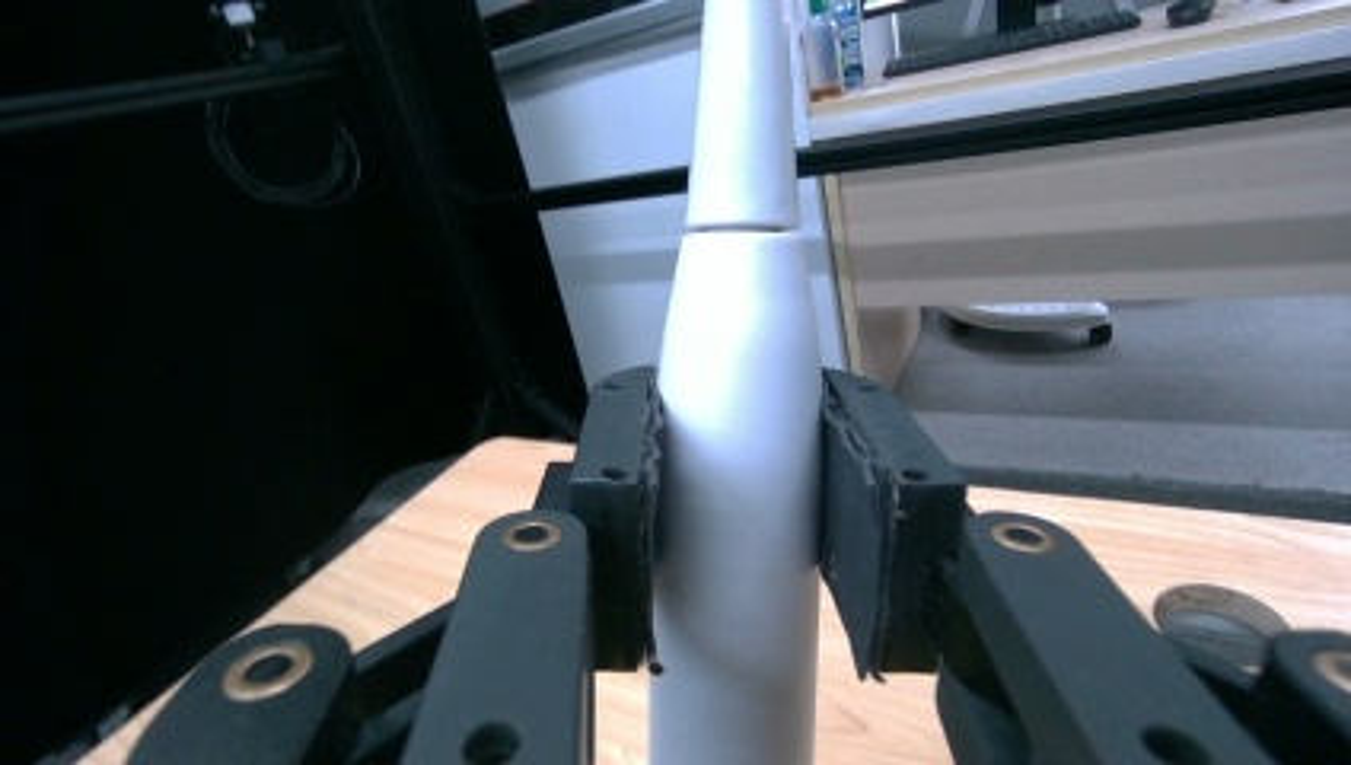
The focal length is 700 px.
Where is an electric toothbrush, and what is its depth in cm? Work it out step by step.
Location: (734, 396)
Opposite edges: (657, 381), (820, 384)
Apparent size = √((820 − 657)² + (384 − 381)²) = 163 px
Physical size ≈ 2.3 cm
Distance from the camera = focal length × physical size / apparent size = 700 × 2.3 / 163 = 9.9 cm
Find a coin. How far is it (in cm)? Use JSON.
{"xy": [1206, 616], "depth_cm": 32.0}
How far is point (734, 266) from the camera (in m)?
0.094
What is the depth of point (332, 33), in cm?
129.9
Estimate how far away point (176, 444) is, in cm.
109.5
